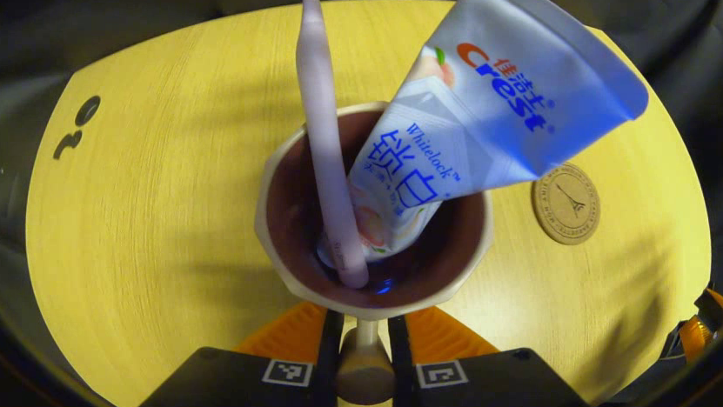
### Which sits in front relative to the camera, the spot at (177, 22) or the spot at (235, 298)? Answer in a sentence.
Comparing the spot at (177, 22) with the spot at (235, 298), the nearer to the camera is the spot at (235, 298).

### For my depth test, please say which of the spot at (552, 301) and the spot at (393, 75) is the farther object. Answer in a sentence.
When the spot at (552, 301) and the spot at (393, 75) are compared by camera distance, the farther is the spot at (393, 75).

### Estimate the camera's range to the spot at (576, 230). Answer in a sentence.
The distance from the camera to the spot at (576, 230) is 18.9 centimeters.

